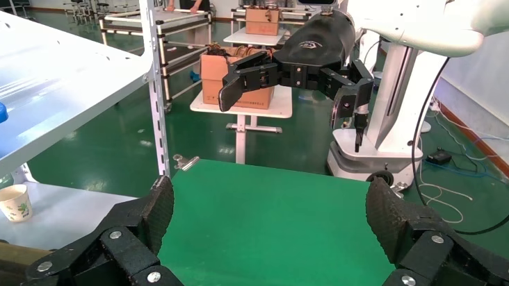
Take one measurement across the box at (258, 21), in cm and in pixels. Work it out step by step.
Physical size ~ 27.7 cm
Endpoints: (246, 21), (278, 22)
Apparent size = sqrt((278 - 246)**2 + (22 - 21)**2) = 32 px
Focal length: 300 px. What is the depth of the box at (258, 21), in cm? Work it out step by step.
Depth = focal length * physical size / apparent size = 300 * 27.7 / 32 = 259.7 cm
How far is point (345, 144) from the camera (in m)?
2.136
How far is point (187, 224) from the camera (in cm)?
64.4
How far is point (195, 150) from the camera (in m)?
2.416
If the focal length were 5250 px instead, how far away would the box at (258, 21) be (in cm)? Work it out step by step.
Depth = focal length * physical size / apparent size = 5250 * 27.7 / 32 = 4544.5 cm
